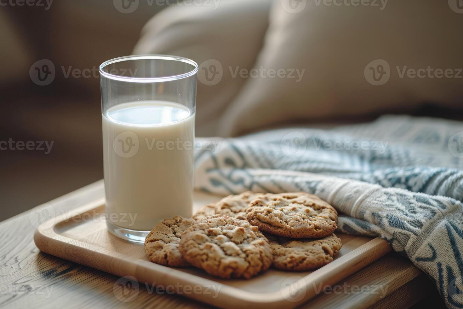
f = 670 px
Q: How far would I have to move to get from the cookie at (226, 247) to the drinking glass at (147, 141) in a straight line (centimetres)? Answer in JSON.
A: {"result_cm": 10.4}
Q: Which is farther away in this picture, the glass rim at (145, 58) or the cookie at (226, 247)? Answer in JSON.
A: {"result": "glass rim"}
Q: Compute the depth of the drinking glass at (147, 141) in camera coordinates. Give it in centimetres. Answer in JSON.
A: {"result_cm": 50.9}
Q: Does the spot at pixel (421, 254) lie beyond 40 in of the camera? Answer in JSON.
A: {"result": false}
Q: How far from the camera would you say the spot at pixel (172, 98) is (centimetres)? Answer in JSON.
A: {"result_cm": 53.2}
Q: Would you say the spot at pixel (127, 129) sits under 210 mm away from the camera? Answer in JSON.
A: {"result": false}
